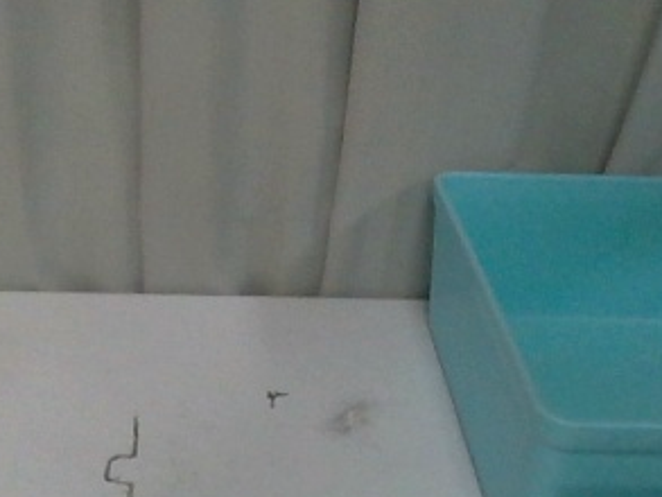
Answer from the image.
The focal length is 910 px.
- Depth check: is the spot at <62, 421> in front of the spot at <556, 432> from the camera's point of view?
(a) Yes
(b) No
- b
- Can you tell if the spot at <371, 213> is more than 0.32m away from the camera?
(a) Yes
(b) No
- a
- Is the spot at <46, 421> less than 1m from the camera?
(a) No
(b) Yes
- b
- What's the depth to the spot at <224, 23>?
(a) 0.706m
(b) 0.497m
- b
